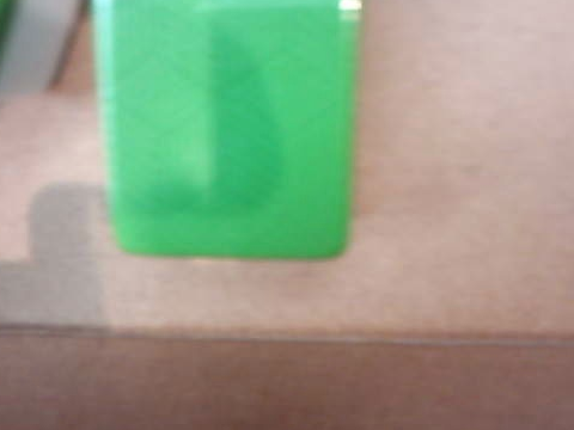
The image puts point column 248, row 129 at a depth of 6.5 cm.
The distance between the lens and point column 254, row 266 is 9.7 cm.
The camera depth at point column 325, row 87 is 6.3 cm.
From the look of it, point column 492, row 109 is 8.3 cm from the camera.
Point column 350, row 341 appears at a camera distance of 9.6 cm.
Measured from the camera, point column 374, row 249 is 9.3 cm away.
